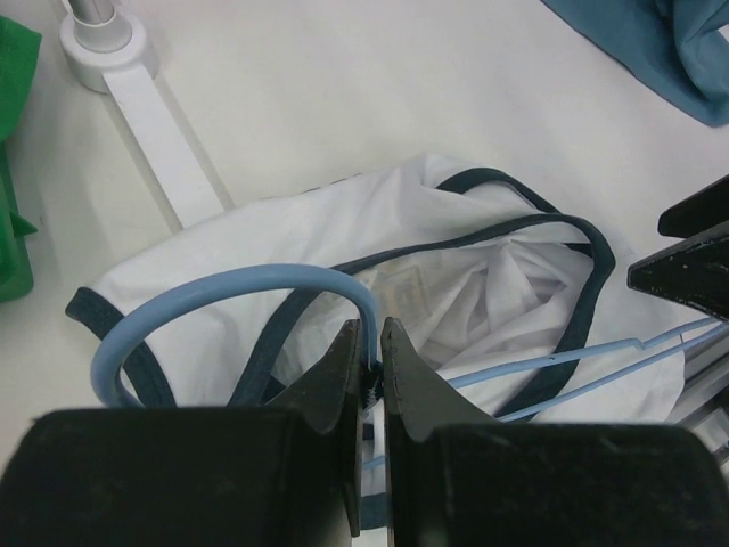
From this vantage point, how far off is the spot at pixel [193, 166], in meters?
0.295m.
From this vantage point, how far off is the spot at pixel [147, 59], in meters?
0.315m.
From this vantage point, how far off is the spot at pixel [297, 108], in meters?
0.346m.
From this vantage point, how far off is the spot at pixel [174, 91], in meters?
0.331m.
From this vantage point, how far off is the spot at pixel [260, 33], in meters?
0.361m.
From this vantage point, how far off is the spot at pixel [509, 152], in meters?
0.372m.
